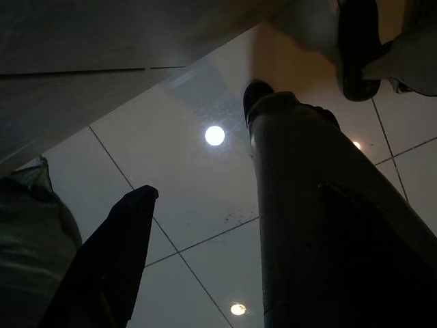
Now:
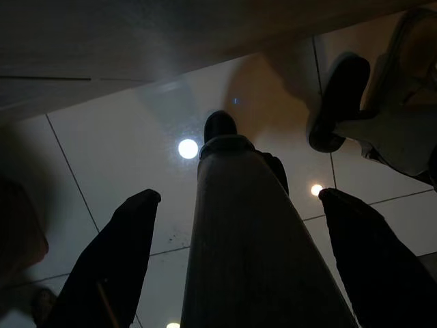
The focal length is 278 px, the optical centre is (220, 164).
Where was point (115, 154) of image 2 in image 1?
[159, 149]
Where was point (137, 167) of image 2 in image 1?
[181, 156]
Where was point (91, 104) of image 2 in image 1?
[126, 106]
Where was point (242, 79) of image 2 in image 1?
[265, 45]
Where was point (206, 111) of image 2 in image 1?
[237, 85]
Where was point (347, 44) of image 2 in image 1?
out of view
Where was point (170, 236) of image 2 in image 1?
[226, 216]
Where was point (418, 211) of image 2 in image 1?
out of view
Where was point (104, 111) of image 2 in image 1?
[140, 110]
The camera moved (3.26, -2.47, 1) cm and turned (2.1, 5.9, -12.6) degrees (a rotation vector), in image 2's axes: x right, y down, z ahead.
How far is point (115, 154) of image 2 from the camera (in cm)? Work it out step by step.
Match in image 1: (159, 149)
Lens distortion: small
Without the rotation = (159, 149) rotated by (-2.1, -5.9, 12.6) degrees = (132, 142)
Shift in x = 132 - 115 = 17 px
Pixels from centre = 132 - 220 = -88 px
Depth = (focal length · move right - pixels from centre · move ahead) / shift = (278 · 3.26 - (-88) · 1) / 17 = (906.28 - (-88)) / 17 = 994.28 / 17 = 58.5 cm
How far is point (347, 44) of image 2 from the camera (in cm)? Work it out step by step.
Match in image 1: out of view, so can't triangulate
Depth ≈ 50.5 cm
